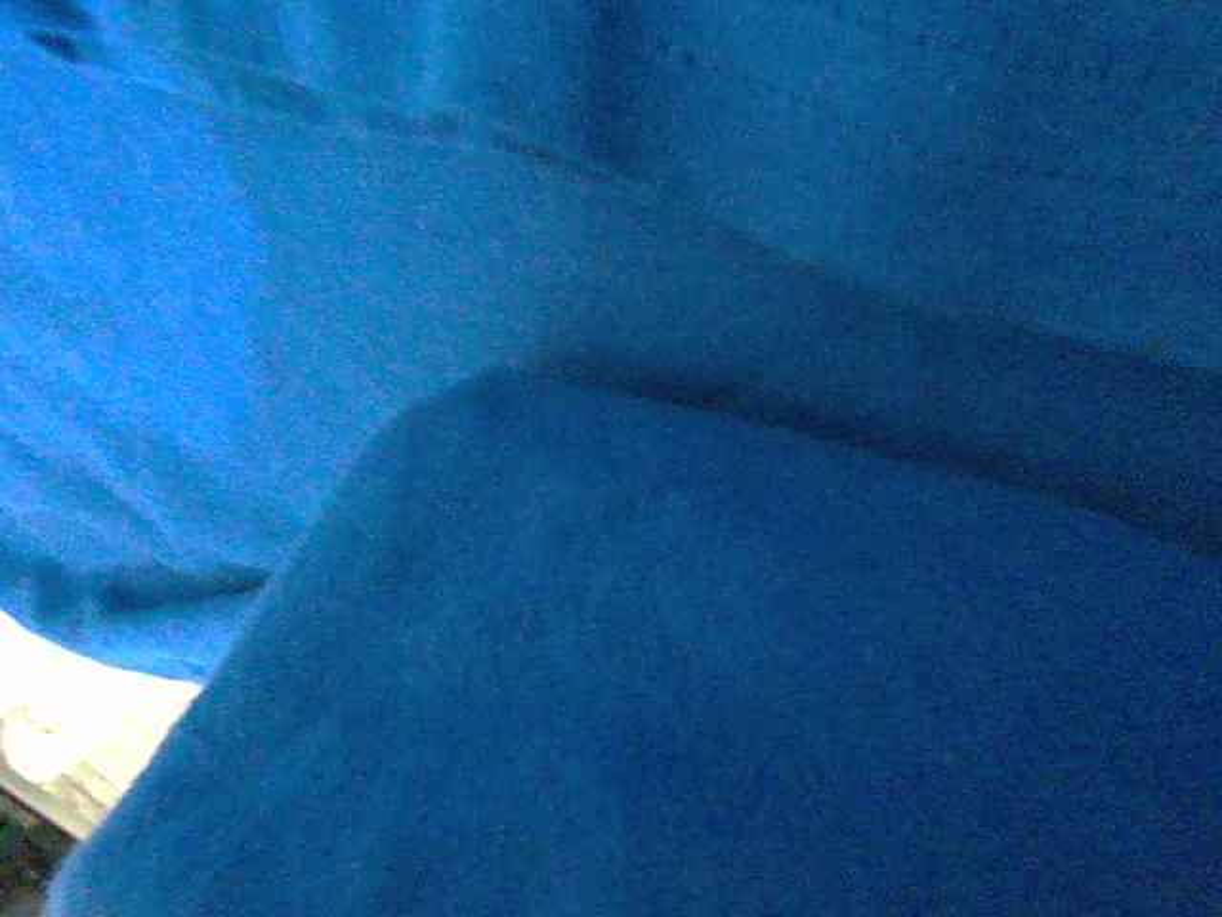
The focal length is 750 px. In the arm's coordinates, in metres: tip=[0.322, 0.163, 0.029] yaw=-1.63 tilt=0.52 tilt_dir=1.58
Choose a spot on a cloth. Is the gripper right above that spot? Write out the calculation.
Cloth: pixel (673, 583)
Spot straight below the gripper: (667, 676)
Error right in the image ≈ 0.012 m
Error up in the image ≈ 0.036 m
Image right, in the arm's axes = (cos(yaw), sin(yaw)) = (cos(-1.63), sin(-1.63)) = (-0.059, -0.998)
Image up, in the arm's axes = (-sin(yaw), cos(yaw)) = (0.998, -0.059)
Move = error right × image right + error up × image up = 0.012 × (-0.059, -0.998) + 0.036 × (0.998, -0.059) = (0.035, -0.014) m
Target = tip + move = (0.322, 0.163) + (0.035, -0.014) = (0.357, 0.149) m
Distance to move = √(0.035² + (-0.014)²) = 0.038 m
Lined up (within 0.02 m)? 0.038 ≥ 0.02, so no
